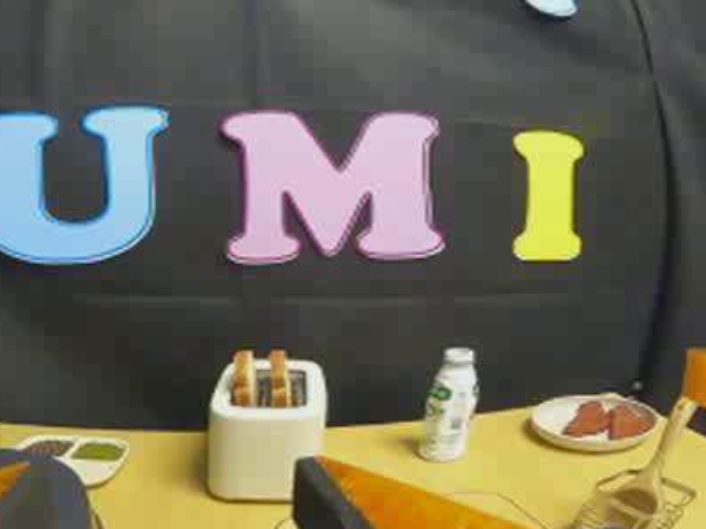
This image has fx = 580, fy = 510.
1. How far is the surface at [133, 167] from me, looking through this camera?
82.6 centimetres
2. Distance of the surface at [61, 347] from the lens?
82.0 centimetres
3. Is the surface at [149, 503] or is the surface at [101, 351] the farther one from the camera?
The surface at [101, 351]
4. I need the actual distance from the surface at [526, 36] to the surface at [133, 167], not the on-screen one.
74.9 centimetres
